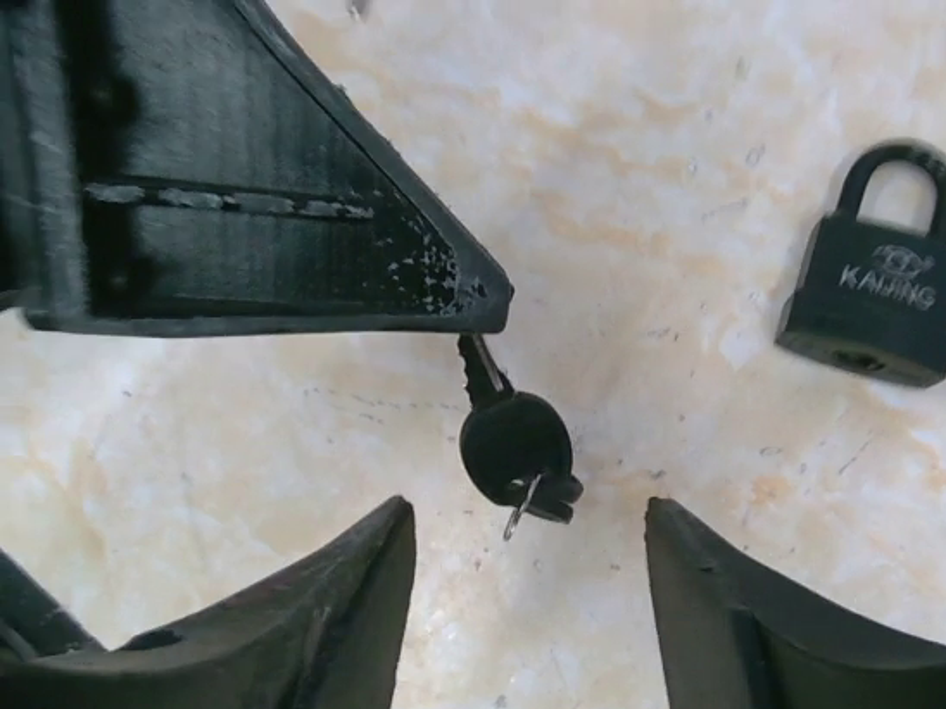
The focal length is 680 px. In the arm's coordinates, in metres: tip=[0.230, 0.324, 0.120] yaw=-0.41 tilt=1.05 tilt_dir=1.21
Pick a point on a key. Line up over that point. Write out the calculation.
Key: at (515, 440)
Where the gripper would land: (543, 515)
Gap right in the image ≈ -0.005 m
Gap up in the image ≈ 0.017 m
Image right, in the arm's axes = (cos(yaw), sin(yaw)) = (cos(-0.41), sin(-0.41)) = (0.917, -0.399)
Image up, in the arm's axes = (-sin(yaw), cos(yaw)) = (0.399, 0.917)
Move = gap right × image right + gap up × image up = -0.005 × (0.917, -0.399) + 0.017 × (0.399, 0.917) = (0.002, 0.018) m
Target = tip + move = (0.230, 0.324) + (0.002, 0.018) = (0.232, 0.342) m
Length of the move = √(0.002² + 0.018²) = 0.018 m
Lined up before the move (within 0.02 m)? 0.018 < 0.02, so yes
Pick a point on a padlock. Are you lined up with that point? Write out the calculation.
Padlock: at (869, 311)
Where the gripper would land: (543, 515)
Gap right in the image ≈ 0.106 m
Gap up in the image ≈ 0.070 m
Image right, in the arm's axes = (cos(yaw), sin(yaw)) = (cos(-0.41), sin(-0.41)) = (0.917, -0.399)
Image up, in the arm's axes = (-sin(yaw), cos(yaw)) = (0.399, 0.917)
Move = gap right × image right + gap up × image up = 0.106 × (0.917, -0.399) + 0.070 × (0.399, 0.917) = (0.125, 0.022) m
Target = tip + move = (0.230, 0.324) + (0.125, 0.022) = (0.355, 0.346) m
Length of the move = √(0.125² + 0.022²) = 0.127 m
Lined up (within 0.02 m)? 0.127 ≥ 0.02, so no
